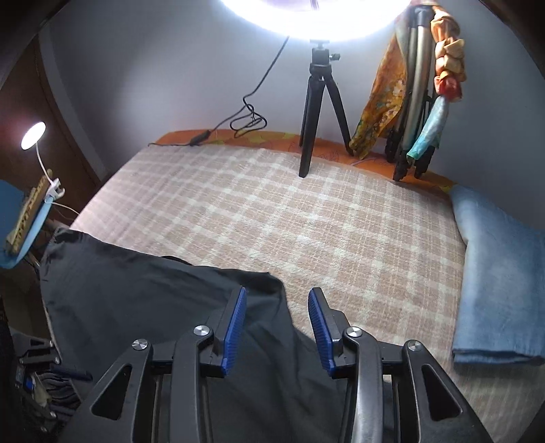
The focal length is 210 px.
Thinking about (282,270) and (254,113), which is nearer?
(282,270)

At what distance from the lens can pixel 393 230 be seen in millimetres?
252

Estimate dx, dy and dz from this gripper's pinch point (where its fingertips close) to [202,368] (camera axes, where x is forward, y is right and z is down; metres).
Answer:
(-0.068, -0.027, 0.011)

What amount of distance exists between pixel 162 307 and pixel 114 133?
104.6 centimetres

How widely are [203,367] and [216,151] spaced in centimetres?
41.6

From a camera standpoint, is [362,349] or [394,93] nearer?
[362,349]

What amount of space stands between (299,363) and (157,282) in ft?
0.61

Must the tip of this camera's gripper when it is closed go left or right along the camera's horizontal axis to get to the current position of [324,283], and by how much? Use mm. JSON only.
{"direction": "right", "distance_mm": 55}

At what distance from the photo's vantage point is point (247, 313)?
0.19 m

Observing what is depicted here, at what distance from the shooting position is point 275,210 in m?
0.29

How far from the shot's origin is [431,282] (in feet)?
0.67

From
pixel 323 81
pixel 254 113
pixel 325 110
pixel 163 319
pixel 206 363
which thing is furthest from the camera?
pixel 254 113

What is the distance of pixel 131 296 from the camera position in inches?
8.55

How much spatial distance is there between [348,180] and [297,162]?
9.5 cm

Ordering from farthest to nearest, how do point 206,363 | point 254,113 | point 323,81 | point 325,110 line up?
point 254,113
point 325,110
point 323,81
point 206,363

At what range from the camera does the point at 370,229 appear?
257mm

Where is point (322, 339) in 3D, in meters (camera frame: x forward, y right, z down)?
(0.078, 0.020, 0.043)

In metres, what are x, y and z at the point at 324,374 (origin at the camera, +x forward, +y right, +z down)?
(0.148, 0.043, 0.118)

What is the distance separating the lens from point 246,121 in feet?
1.41

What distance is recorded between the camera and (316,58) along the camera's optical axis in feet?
0.69

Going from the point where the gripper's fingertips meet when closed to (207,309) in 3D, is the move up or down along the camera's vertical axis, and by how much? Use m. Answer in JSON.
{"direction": "down", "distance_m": 0.040}

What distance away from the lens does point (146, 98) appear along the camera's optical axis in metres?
0.48

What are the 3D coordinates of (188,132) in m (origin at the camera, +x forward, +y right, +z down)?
(0.497, -0.236, -0.284)

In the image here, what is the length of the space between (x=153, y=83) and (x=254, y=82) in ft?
1.16

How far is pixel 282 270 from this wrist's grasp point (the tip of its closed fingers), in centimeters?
11.2

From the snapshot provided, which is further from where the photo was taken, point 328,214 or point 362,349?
point 328,214

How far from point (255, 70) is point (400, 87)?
0.26 m
